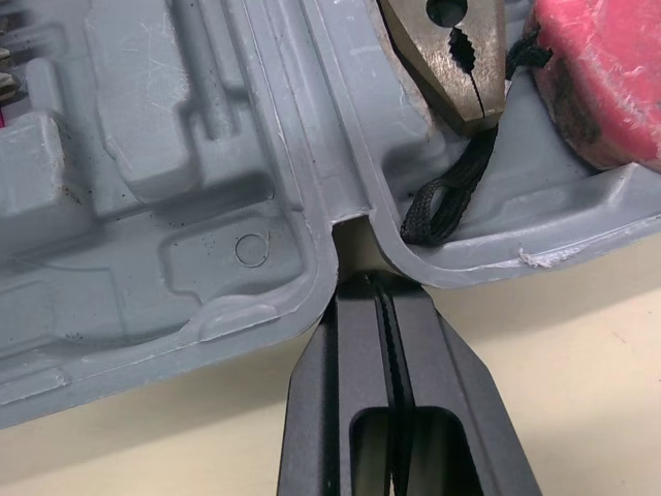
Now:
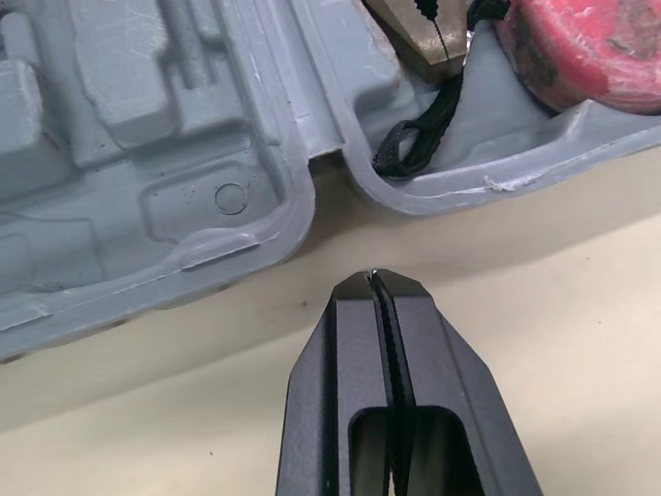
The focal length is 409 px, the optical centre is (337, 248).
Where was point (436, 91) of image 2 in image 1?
[467, 140]
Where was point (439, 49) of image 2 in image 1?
[475, 104]
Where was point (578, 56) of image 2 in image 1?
[626, 119]
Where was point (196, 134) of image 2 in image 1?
[218, 189]
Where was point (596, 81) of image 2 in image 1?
[644, 146]
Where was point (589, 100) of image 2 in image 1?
[634, 164]
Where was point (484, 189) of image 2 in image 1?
[519, 263]
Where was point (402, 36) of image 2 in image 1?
[435, 88]
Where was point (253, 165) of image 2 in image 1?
[275, 216]
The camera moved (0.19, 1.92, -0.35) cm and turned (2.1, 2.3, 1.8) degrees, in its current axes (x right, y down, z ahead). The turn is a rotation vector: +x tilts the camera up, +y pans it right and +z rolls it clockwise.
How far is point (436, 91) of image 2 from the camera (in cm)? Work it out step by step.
Same point in image 1: (467, 140)
Lens distortion: small
With the camera's turn undone = (467, 140) rotated by (-2.1, -2.3, -1.8) degrees = (445, 153)
Parallax in y = 153 - 91 = 62 px
Pixels from centre = 153 - 248 = -95 px
Depth = (focal length * move down - pixels from centre * move ahead) / parallax = (409 * 1.92 - (-95) * (-0.35)) / 62 = (785.28 - 33.25) / 62 = 752.03 / 62 = 12.1 cm
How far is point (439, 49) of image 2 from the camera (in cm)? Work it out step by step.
Same point in image 1: (475, 104)
Lens distortion: small
With the camera's turn undone = (475, 104) rotated by (-2.1, -2.3, -1.8) degrees = (451, 118)
Parallax in y = 118 - 49 = 69 px
Pixels from centre = 118 - 248 = -130 px
Depth = (focal length * move down - pixels from centre * move ahead) / parallax = (409 * 1.92 - (-130) * (-0.35)) / 69 = (785.28 - 45.5) / 69 = 739.78 / 69 = 10.7 cm
